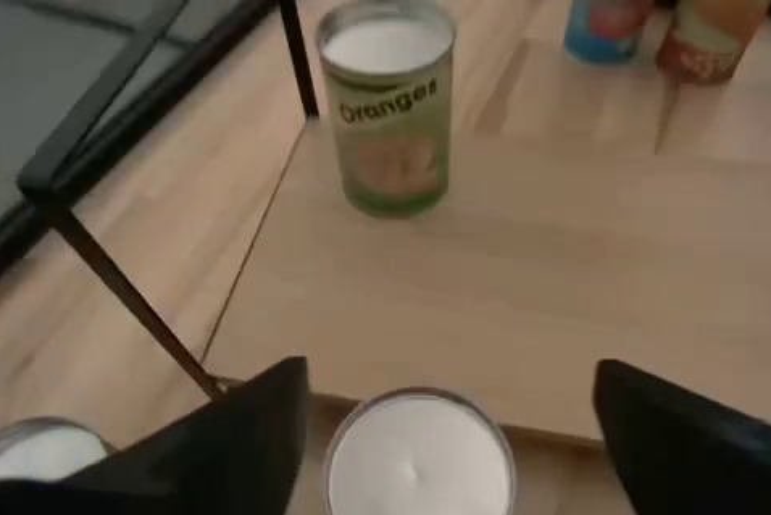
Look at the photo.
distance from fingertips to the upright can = 9.0 cm
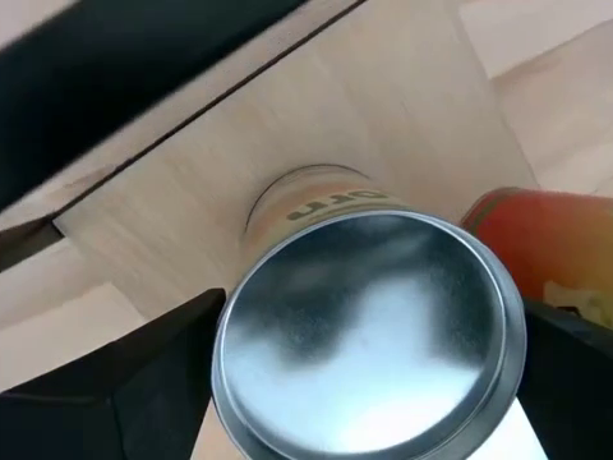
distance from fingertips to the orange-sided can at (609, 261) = 9.7 cm
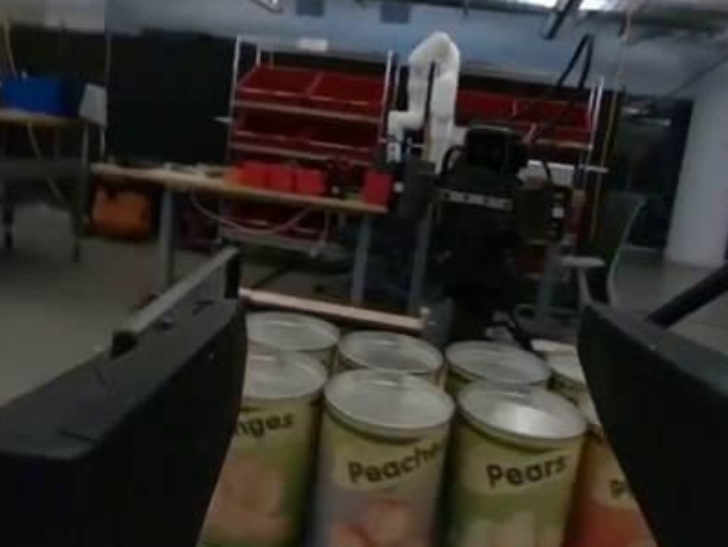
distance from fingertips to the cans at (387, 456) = 20.1 cm
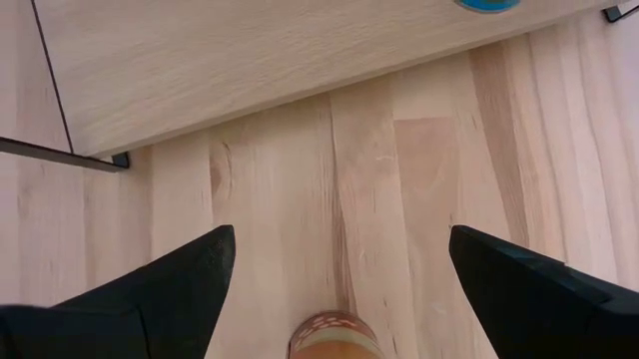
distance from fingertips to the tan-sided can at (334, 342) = 10.9 cm
